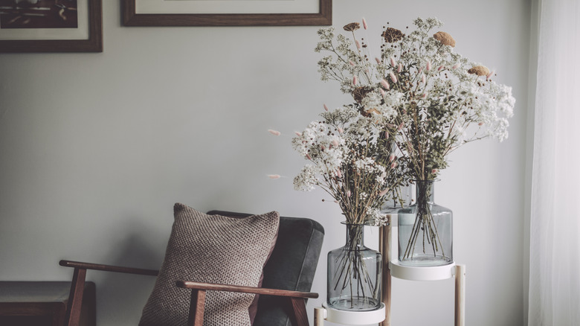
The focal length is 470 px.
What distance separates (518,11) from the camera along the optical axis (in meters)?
2.21

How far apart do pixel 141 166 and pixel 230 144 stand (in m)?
0.45

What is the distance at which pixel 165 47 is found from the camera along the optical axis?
2.24m

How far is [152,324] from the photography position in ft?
5.57

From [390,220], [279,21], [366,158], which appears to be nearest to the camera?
[366,158]

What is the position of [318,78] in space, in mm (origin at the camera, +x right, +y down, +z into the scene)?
(135, -399, 2223)

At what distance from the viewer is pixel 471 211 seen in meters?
2.25

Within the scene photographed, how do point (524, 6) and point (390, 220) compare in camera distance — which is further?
point (524, 6)

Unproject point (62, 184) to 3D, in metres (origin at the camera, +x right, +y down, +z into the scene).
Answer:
(-1.10, 0.10, 2.28)

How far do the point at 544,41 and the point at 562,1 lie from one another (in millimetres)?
171

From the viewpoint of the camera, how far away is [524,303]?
223 cm

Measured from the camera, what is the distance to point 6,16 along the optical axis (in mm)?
2236

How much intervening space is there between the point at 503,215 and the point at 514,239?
13cm

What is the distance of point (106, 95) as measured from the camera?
2260 mm

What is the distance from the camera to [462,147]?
2.24 m

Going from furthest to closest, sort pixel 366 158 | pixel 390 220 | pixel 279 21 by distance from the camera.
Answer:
pixel 279 21, pixel 390 220, pixel 366 158

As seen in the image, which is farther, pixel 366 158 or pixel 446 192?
pixel 446 192

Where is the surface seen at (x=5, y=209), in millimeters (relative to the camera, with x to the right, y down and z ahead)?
(-1379, 225, 2277)

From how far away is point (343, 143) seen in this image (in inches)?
59.4

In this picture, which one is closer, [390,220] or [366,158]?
[366,158]

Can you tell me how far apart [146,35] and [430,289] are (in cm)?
182

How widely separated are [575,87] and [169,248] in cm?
169

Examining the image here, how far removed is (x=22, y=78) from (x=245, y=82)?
1072 mm
